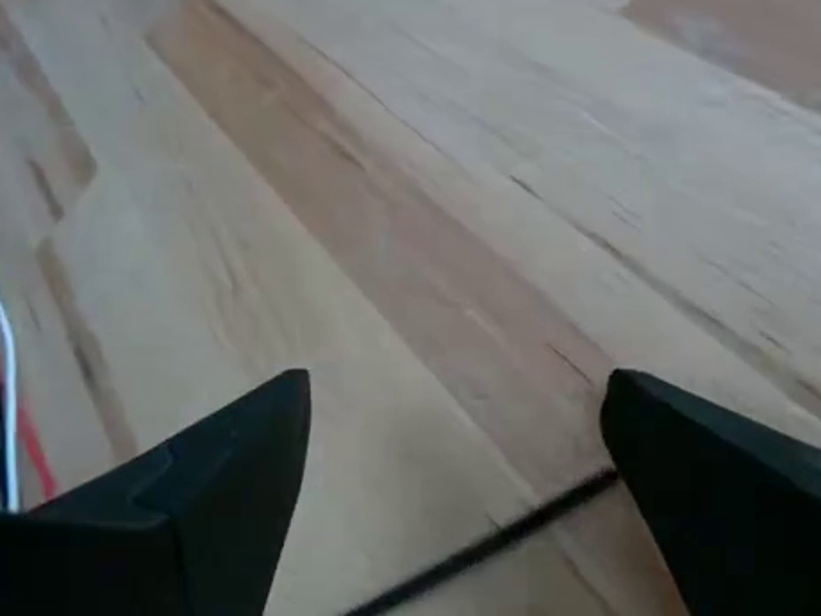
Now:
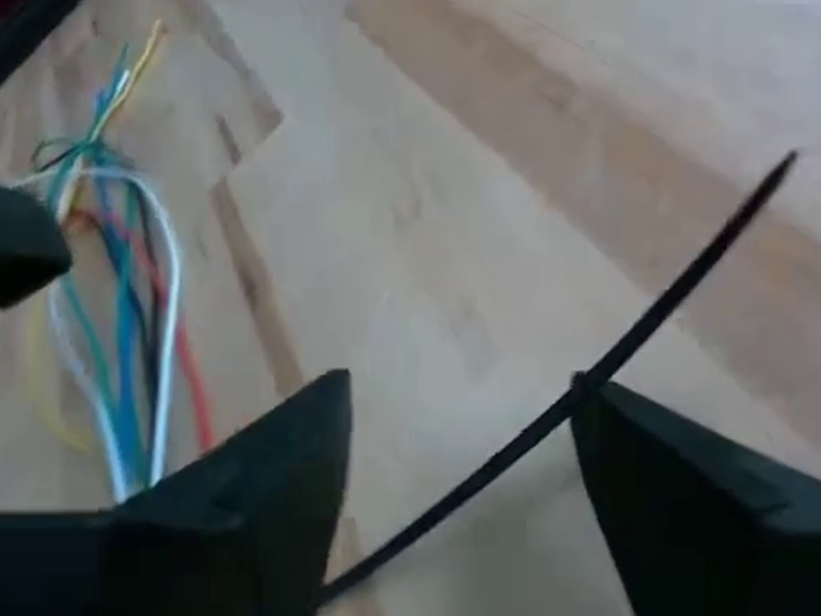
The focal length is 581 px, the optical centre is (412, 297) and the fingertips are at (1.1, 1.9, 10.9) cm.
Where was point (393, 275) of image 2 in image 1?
[219, 360]
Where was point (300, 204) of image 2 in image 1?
[125, 274]
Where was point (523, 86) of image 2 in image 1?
[320, 138]
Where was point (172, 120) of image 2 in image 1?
out of view
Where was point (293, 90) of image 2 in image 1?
[104, 133]
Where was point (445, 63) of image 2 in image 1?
[245, 106]
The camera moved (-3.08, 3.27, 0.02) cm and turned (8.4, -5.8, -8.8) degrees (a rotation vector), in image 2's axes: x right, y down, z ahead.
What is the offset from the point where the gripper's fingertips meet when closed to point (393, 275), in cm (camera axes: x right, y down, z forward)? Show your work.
Same point in image 1: (219, 360)
Lens distortion: small
With the camera's turn undone = (219, 360) rotated by (-8.4, 5.8, 8.8) degrees = (265, 419)
Disparity in y = 419 - 275 = 144 px
Pixels from centre = 419 - 297 = 122 px
Depth = (focal length * move down - pixels from centre * move ahead) / disparity = (581 * 3.27 - 122 * 0.02) / 144 = (1899.87 - 2.44) / 144 = 1897.43 / 144 = 13.2 cm
Right of the camera = (x - centre x) * depth / focal length = (393 - 412) * 13.2 / 581 = -0.4 cm
Down from the camera = (y - centre y) * depth / focal length = (275 - 297) * 13.2 / 581 = -0.5 cm
From the fingertips = (right, down, depth) - fingertips = (-0.4, -0.5, 13.2) - (1.1, 1.9, 10.9) = (-1.5, -2.4, 2.3) cm
Would closing now pinch that exact spot? no
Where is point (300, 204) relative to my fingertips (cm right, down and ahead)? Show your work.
Same point in image 1: (125, 274)
Lens distortion: small
With the camera's turn undone = (125, 274) rotated by (-8.4, 5.8, 8.8) degrees = (195, 321)
Disparity in y = 321 - 204 = 117 px
Pixels from centre = 321 - 297 = 24 px
Depth = (focal length * move down - pixels from centre * move ahead) / disparity = (581 * 3.27 - 24 * 0.02) / 117 = (1899.87 - 0.48) / 117 = 1899.39 / 117 = 16.2 cm
Right of the camera = (x - centre x) * depth / focal length = (300 - 412) * 16.2 / 581 = -3.1 cm
Down from the camera = (y - centre y) * depth / focal length = (204 - 297) * 16.2 / 581 = -2.6 cm
From the fingertips = (right, down, depth) - fingertips = (-3.1, -2.6, 16.2) - (1.1, 1.9, 10.9) = (-4.2, -4.5, 5.3) cm
Would closing now pinch that exact spot? no
